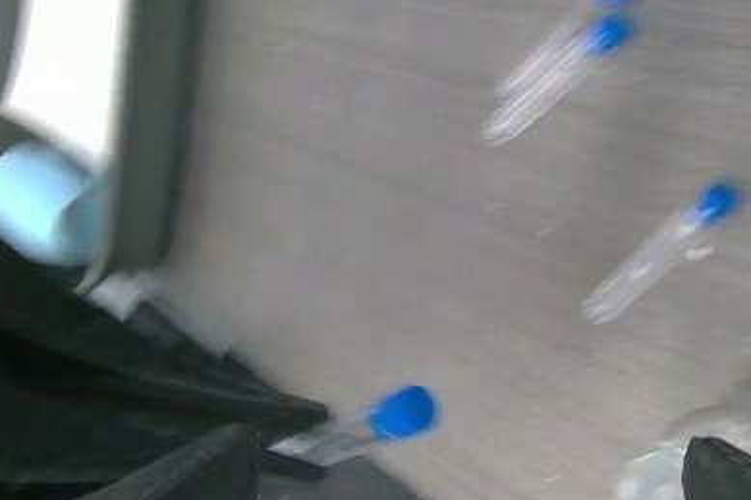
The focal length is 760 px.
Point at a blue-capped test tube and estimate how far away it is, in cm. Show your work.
Position in the image: (580, 56)
Edge pixels: (487, 139), (625, 18)
Size in the image = sqrt((625 - 487)^2 + (139 - 18)^2) = 184 px
Actual size: about 8.9 cm
Depth = focal length * actual size / size in the image = 760 * 8.9 / 184 = 36.8 cm
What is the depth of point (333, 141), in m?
0.464
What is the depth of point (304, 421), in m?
0.224
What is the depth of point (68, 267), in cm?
60.4
